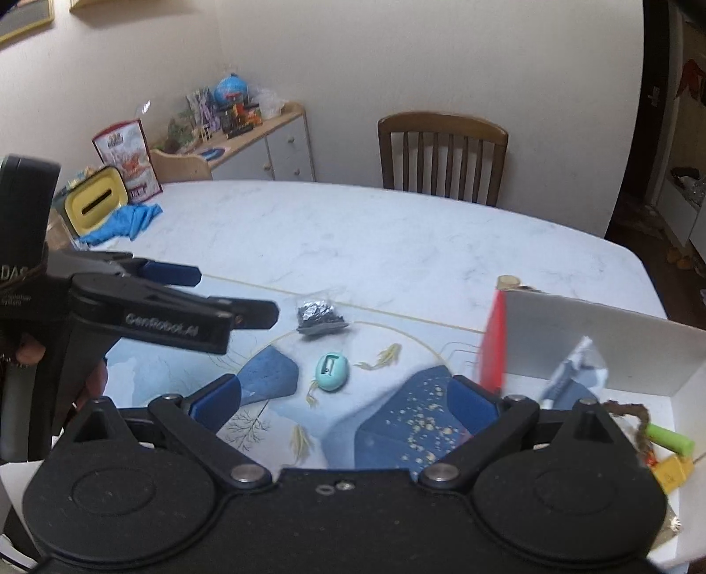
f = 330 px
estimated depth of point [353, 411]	29.9cm
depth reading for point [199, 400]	8.8cm
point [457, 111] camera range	97.5cm
